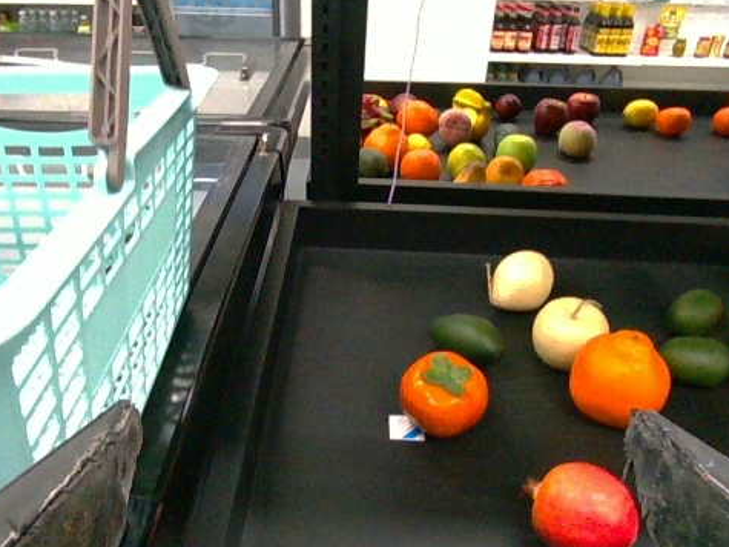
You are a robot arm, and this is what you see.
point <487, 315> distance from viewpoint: 0.81 metres
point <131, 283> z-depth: 0.34 metres
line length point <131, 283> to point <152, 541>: 0.15 metres
